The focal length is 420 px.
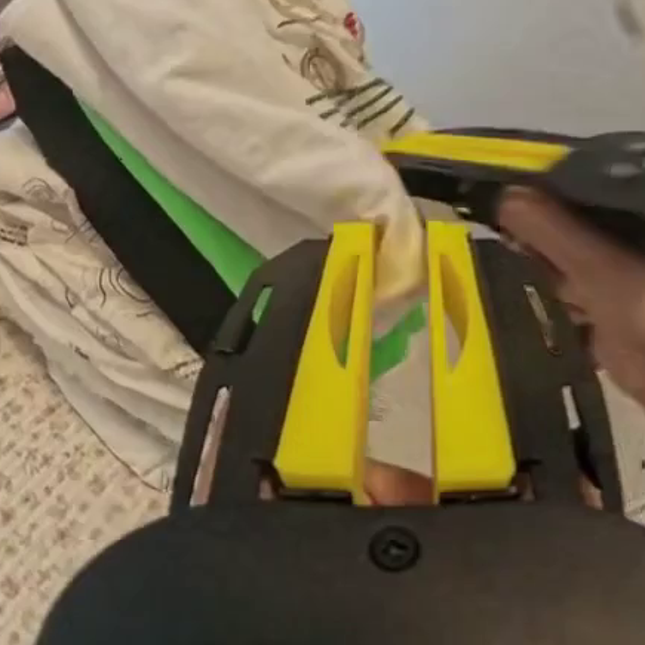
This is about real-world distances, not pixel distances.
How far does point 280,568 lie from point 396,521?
1.7 cm

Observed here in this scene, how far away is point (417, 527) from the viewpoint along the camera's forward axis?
55 millimetres

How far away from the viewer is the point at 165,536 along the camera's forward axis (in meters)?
0.06

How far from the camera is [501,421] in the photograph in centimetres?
7.1

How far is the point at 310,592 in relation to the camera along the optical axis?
52 mm

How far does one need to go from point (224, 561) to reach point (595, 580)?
0.05 m

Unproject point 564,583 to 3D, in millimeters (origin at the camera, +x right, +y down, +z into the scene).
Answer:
(29, 37, 45)

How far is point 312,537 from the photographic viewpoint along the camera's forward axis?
0.06m

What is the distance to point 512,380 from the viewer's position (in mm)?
77

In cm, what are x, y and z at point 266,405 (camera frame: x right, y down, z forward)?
(-1.1, 1.6, 8.2)

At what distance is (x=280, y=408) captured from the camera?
81 mm

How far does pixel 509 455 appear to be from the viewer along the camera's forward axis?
2.63 inches

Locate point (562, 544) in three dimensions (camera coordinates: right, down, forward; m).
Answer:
(0.031, 0.033, 0.049)

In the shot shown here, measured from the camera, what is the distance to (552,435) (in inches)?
2.65

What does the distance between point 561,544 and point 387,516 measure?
0.02 metres
